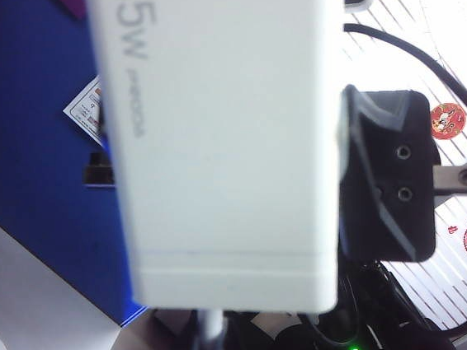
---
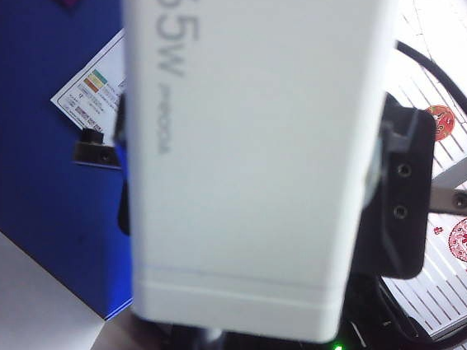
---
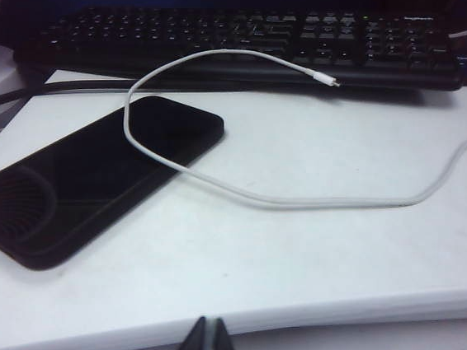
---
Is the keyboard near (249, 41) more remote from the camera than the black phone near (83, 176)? Yes.
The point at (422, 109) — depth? About 32.9 centimeters from the camera.
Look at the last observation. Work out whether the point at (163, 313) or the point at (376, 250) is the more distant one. Looks like the point at (376, 250).
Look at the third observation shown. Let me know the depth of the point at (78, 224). About 20.2 centimeters.
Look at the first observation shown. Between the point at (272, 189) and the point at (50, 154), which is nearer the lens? The nearer one is the point at (272, 189).
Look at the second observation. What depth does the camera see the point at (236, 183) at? Somewhere near 7.2 centimeters.
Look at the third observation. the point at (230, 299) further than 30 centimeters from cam No.
